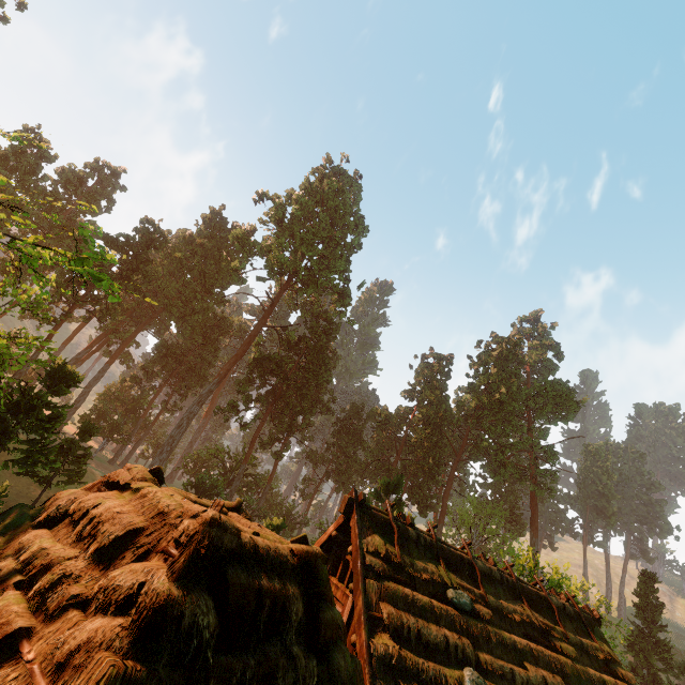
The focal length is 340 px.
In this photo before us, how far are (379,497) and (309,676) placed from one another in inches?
941

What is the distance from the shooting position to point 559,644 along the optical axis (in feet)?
38.2

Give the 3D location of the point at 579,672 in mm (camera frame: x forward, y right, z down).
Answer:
(11188, 7744, 10785)

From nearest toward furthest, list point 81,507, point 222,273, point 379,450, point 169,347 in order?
1. point 81,507
2. point 169,347
3. point 222,273
4. point 379,450

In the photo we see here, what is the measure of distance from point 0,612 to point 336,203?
168ft

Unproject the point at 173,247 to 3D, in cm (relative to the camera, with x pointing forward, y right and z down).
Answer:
(4675, -2301, -1293)

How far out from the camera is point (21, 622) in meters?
3.79

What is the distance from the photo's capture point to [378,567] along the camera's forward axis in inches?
381

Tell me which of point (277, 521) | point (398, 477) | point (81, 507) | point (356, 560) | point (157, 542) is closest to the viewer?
point (157, 542)

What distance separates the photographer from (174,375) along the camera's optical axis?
4916 centimetres

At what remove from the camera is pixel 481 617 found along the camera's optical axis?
1077 cm

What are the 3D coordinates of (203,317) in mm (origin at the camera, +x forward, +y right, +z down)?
(50062, -20260, -3676)

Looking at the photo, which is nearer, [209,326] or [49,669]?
[49,669]

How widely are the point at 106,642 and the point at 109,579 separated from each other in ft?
2.53

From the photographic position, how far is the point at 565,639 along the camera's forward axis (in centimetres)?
1214

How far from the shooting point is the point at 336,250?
46.8m

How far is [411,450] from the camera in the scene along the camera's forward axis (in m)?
50.0

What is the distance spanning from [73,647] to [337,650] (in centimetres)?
427

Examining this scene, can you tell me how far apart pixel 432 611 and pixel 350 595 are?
92.8 inches

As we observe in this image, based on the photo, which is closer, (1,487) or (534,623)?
(534,623)

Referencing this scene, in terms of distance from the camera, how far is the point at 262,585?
4.99m

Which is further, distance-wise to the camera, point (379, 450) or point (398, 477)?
point (379, 450)

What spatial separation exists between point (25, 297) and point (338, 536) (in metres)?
22.5
